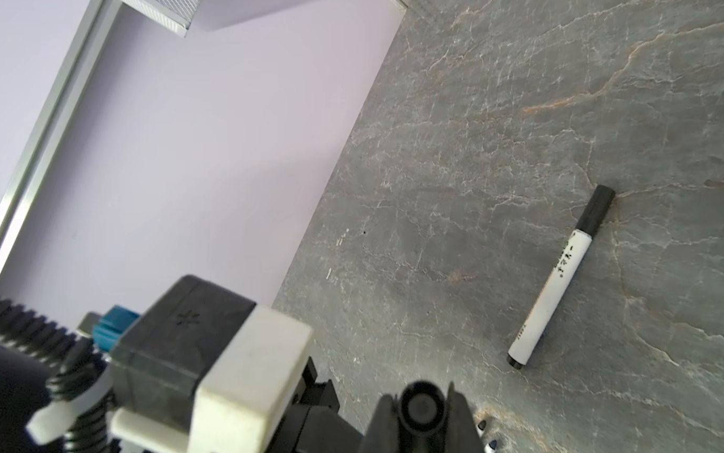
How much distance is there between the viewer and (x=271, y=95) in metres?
0.655

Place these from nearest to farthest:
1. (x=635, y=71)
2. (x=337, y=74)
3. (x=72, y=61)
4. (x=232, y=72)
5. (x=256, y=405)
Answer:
(x=256, y=405), (x=635, y=71), (x=72, y=61), (x=232, y=72), (x=337, y=74)

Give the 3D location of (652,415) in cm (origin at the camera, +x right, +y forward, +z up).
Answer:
(16.0, 17.7, -9.8)

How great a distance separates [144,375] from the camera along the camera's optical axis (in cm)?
10.5

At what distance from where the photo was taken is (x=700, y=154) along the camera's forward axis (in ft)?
0.618

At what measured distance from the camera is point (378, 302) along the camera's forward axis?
43.0 centimetres

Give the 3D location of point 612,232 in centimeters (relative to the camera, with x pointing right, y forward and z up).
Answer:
(17.3, 22.2, -0.4)

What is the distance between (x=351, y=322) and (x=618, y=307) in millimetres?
320

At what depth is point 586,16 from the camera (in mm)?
292

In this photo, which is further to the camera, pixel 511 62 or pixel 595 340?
pixel 511 62

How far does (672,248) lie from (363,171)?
1.448 ft

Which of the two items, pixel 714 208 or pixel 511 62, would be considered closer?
pixel 714 208

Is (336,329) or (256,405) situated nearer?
(256,405)

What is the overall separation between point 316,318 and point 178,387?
0.459 meters

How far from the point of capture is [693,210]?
0.185 m

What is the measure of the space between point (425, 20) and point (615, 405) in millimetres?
565

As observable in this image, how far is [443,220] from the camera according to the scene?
0.377 m

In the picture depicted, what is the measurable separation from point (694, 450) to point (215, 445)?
21.8cm

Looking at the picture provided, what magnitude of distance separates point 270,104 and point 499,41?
1.363 ft

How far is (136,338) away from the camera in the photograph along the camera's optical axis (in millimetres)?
107

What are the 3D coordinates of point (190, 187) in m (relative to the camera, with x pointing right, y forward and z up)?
(-0.281, 0.654, 0.064)

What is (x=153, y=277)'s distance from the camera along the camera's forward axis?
2.221 feet

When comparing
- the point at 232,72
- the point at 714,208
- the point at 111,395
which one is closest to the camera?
the point at 111,395
